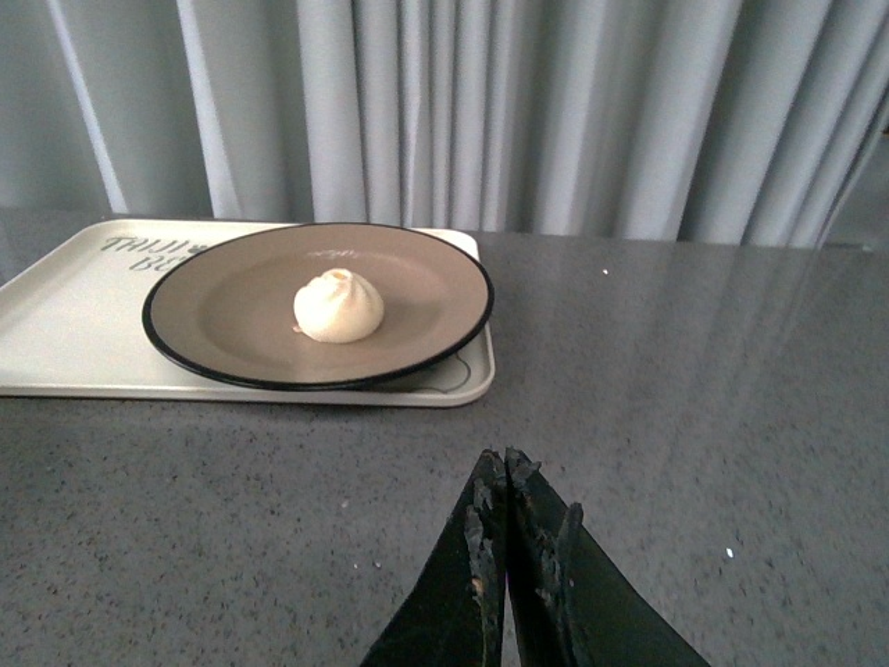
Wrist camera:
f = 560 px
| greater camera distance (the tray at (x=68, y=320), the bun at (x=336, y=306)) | the tray |
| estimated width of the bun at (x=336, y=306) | 5.5 centimetres |
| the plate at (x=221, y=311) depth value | 38.0 centimetres |
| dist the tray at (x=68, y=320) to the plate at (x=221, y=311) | 15.0 centimetres |
